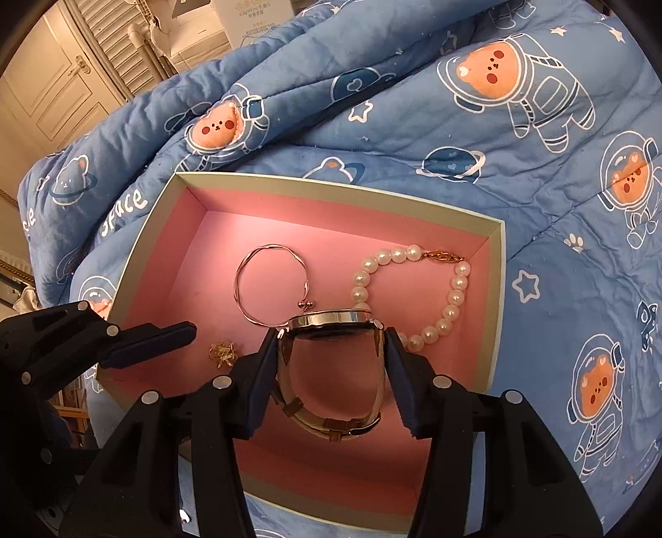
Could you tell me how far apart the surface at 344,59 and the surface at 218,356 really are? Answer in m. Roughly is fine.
Estimated: 0.21 m.
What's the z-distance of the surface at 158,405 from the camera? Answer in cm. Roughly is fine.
Looks like 6 cm.
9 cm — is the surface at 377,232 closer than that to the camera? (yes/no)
No.
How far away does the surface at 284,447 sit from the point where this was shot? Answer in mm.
Looks like 117 mm.
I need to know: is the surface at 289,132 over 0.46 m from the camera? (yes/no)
No.
